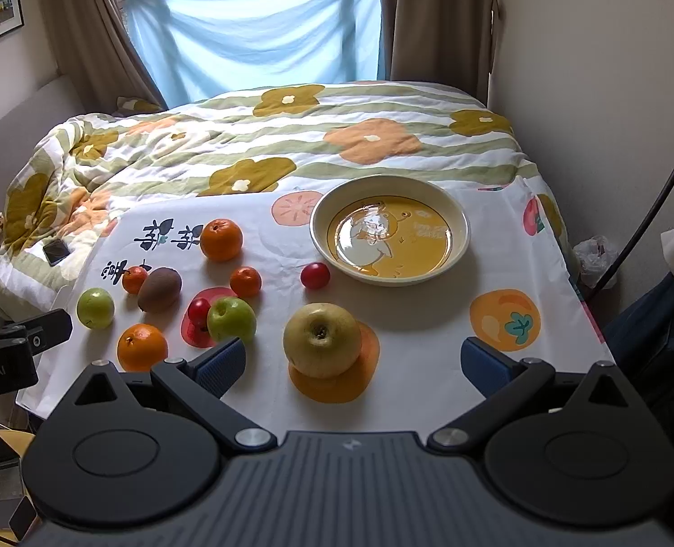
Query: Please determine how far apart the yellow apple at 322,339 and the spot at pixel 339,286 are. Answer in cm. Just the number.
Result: 11.0
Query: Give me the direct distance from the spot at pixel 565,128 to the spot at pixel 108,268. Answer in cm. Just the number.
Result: 124.8
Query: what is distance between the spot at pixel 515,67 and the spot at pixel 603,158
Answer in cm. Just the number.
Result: 61.5
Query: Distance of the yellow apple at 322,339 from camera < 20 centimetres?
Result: No.
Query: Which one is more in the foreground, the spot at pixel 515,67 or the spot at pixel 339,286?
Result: spot at pixel 339,286
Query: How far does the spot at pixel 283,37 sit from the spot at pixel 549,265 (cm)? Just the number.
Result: 160.6
